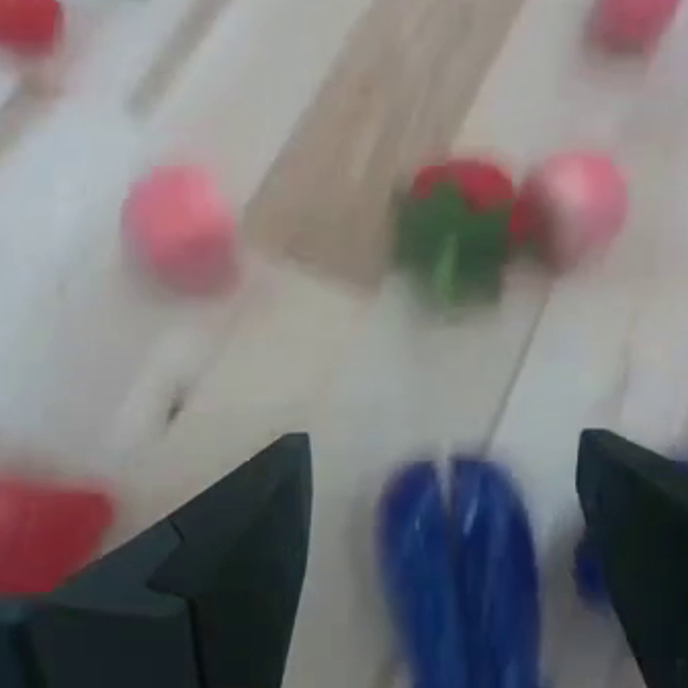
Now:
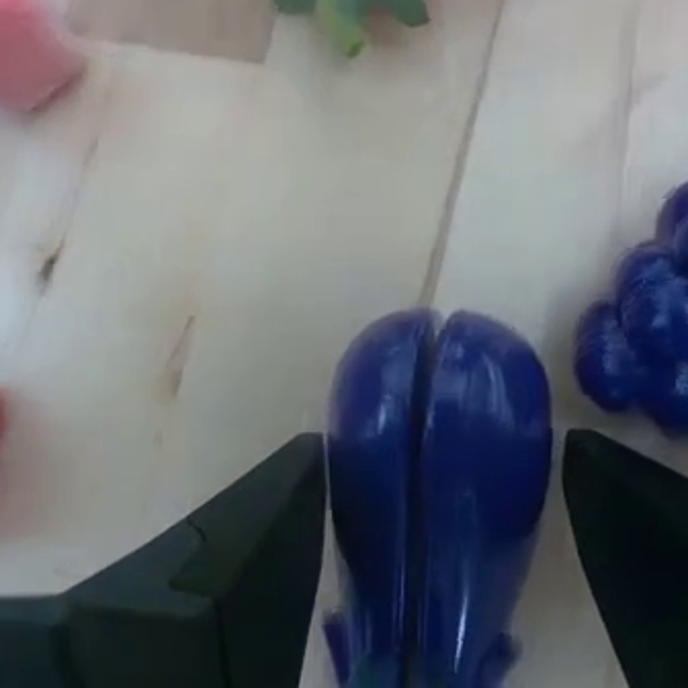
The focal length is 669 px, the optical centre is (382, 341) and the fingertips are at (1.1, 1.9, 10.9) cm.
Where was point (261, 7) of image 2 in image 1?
[379, 257]
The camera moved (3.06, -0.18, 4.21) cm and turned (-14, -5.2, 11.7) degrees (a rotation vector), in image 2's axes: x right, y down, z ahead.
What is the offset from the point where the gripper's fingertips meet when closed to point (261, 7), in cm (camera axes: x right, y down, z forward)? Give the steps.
In image 1: (379, 257)
Lens distortion: small
With the camera's turn undone = (379, 257) rotated by (14, 5.2, -11.7) degrees = (406, 79)
Disparity in x = 406 - 261 = 145 px
Pixels from centre = 406 - 382 = 24 px
Depth = (focal length * move right - pixels from centre * move ahead) / disparity = (669 * 3.06 - 24 * 4.21) / 145 = (2047.14 - 101.04) / 145 = 1946.1 / 145 = 13.4 cm
Right of the camera = (x - centre x) * depth / focal length = (261 - 382) * 13.4 / 669 = -2.4 cm
Down from the camera = (y - centre y) * depth / focal length = (7 - 341) * 13.4 / 669 = -6.7 cm
From the fingertips = (right, down, depth) - fingertips = (-2.4, -6.7, 13.4) - (1.1, 1.9, 10.9) = (-3.5, -8.6, 2.5) cm
Between the fingers? no
